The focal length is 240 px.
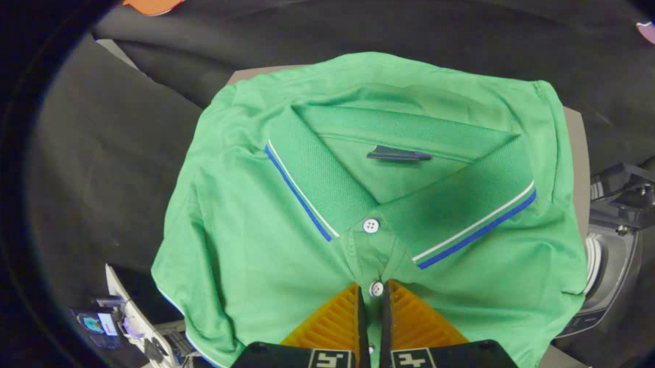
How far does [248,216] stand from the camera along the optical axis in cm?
16.7

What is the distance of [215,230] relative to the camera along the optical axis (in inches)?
6.94

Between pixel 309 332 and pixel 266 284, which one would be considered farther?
pixel 266 284

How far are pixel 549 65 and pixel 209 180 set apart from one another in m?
0.73

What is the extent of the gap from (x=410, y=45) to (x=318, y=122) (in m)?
0.47

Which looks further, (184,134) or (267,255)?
(184,134)

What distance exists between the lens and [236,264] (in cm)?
16.1

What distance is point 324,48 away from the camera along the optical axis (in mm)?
511

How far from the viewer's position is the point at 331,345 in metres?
0.07

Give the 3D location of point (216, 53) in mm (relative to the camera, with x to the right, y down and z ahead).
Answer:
(-362, -439, 534)

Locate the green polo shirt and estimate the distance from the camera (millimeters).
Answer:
(254,241), 160 millimeters

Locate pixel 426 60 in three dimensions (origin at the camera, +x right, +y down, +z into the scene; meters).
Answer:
(0.234, -0.375, 0.489)

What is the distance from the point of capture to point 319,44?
49.7cm

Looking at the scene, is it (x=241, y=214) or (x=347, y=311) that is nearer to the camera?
(x=347, y=311)

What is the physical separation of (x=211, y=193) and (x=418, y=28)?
525 millimetres

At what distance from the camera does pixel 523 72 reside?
1.270ft

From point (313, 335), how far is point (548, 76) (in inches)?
30.08

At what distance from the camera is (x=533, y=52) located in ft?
0.97
